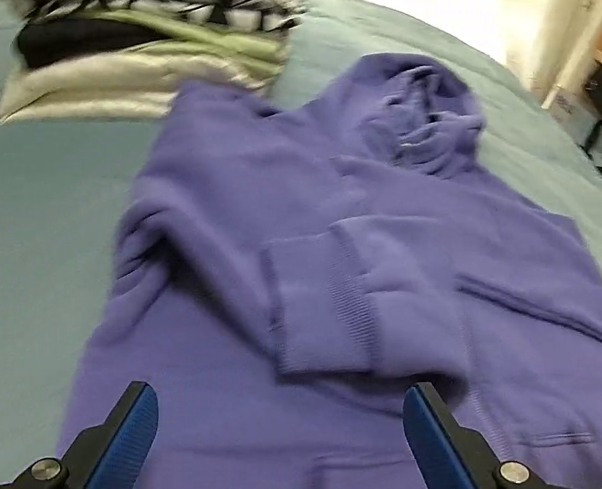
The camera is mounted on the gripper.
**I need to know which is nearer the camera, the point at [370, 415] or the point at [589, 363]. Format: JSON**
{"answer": "point at [370, 415]"}

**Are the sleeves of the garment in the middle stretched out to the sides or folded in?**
At least one sleeve is folded inward across the front of the garment.

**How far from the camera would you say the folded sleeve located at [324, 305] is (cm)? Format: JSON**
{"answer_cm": 22.1}

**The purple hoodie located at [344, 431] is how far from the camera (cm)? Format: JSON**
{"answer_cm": 19.3}

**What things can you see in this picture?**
A purple hooded garment, a stack of folded fabric, a pale green surface beneath them, and two gripper fingers.

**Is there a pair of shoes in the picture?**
No, no shoes are visible.

